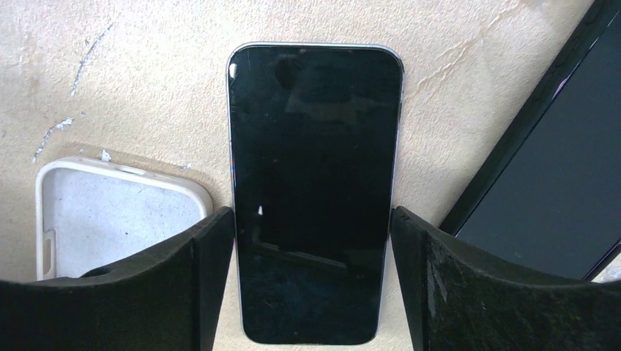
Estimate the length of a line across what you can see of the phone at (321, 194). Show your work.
Physical size ≈ 7.1 cm
Endpoints: (234, 193), (390, 195)
Apparent size = √((390 − 234)² + (195 − 193)²) = 156 px
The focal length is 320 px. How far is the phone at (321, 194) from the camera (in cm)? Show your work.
Depth = focal length × physical size ÷ apparent size = 320 × 7.1 ÷ 156 = 14.6 cm
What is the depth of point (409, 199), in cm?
15.0
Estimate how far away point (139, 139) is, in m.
0.141
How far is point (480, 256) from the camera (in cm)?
8.9
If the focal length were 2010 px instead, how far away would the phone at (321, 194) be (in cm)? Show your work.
Depth = focal length × physical size ÷ apparent size = 2010 × 7.1 ÷ 156 = 91.5 cm
